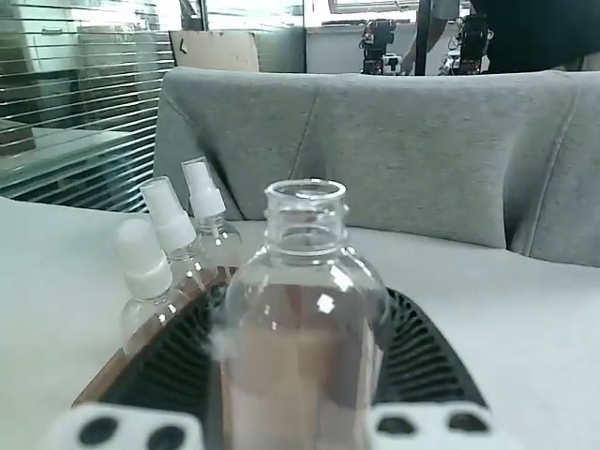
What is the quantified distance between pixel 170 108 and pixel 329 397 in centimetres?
51.5

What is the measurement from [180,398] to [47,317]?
37.6 cm

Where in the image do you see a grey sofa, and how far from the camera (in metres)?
(394,141), 0.460 metres

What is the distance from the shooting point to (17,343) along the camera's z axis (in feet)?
1.169

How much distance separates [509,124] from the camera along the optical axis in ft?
1.365

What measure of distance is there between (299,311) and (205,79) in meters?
0.474

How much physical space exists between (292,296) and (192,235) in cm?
19.7

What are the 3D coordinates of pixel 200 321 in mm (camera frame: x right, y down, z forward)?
(-27, 24, 107)

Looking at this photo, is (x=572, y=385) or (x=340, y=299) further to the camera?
(x=572, y=385)

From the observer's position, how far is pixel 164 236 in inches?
10.31

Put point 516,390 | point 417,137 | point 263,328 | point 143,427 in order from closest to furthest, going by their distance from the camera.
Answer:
point 143,427 → point 263,328 → point 516,390 → point 417,137

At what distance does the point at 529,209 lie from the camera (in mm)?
474

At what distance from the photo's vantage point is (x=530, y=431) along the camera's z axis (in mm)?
275

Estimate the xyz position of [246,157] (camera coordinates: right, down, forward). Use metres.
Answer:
(-0.081, -0.088, 0.551)

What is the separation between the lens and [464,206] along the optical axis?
483mm

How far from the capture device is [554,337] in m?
0.360

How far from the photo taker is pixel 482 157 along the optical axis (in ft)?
1.455

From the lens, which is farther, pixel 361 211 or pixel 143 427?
pixel 361 211
